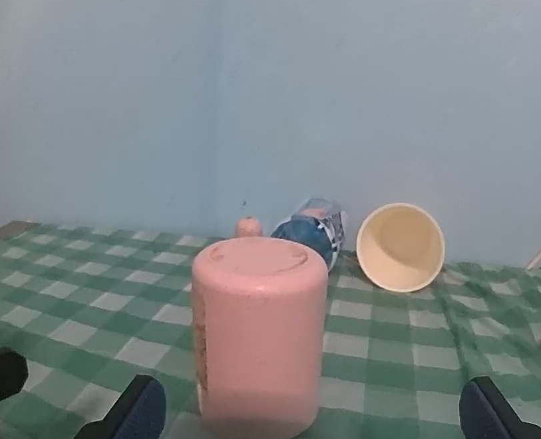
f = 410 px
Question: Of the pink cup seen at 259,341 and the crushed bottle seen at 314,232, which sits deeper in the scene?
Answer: It would be the crushed bottle.

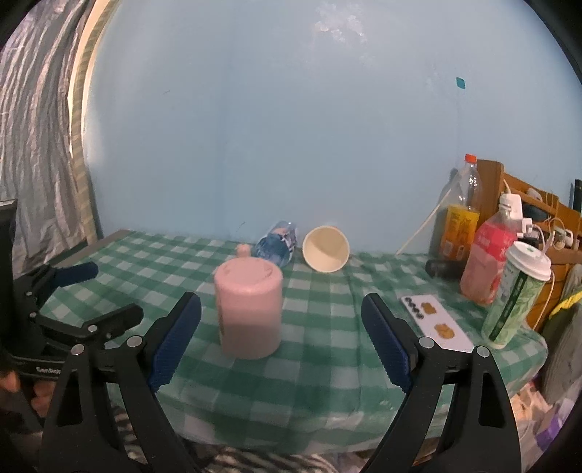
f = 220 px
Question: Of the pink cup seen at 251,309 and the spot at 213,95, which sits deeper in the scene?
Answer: It would be the spot at 213,95.

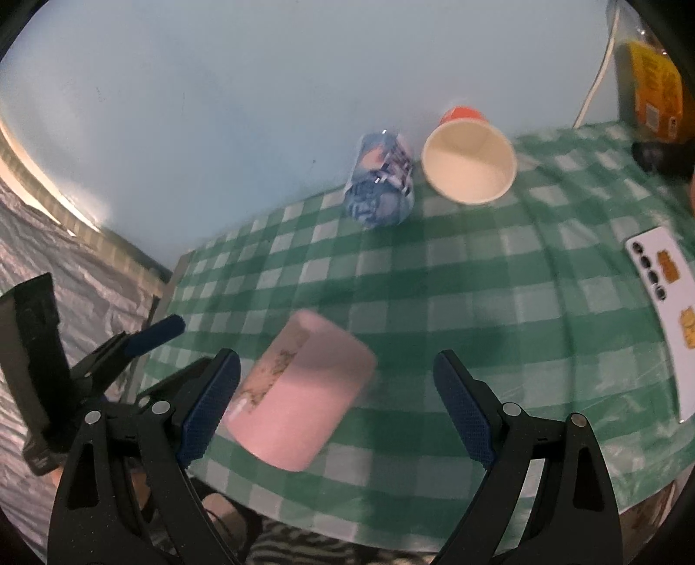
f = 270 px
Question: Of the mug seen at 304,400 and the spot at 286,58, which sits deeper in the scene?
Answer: It would be the spot at 286,58.

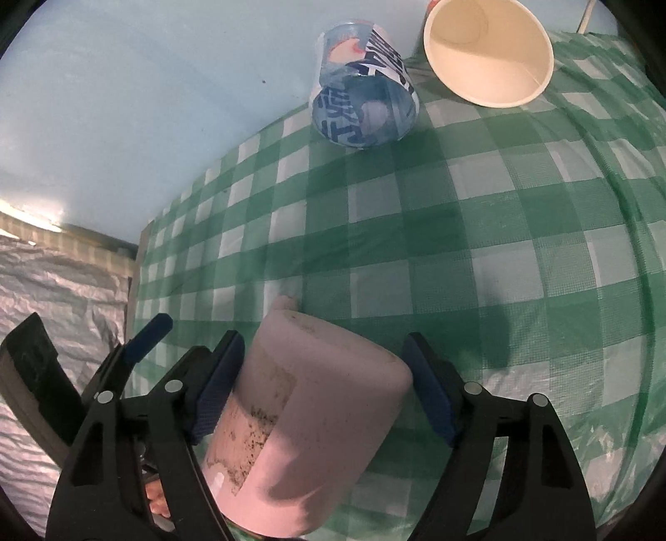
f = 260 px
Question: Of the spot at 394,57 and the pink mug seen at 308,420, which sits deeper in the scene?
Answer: It would be the spot at 394,57.

